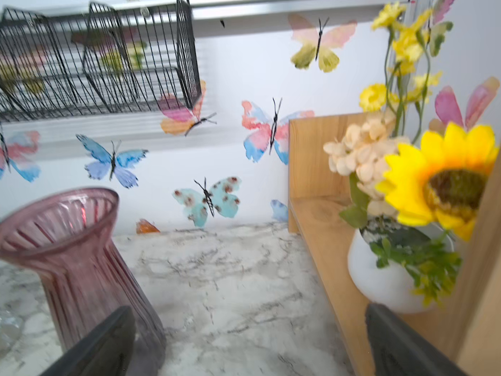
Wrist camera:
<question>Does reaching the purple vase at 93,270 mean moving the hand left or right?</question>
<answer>left</answer>
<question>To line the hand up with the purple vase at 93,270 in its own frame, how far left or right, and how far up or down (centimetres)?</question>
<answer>left 13.5 cm, then down 7.1 cm</answer>
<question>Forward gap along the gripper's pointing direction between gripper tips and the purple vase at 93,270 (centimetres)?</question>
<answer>about 9.4 cm</answer>
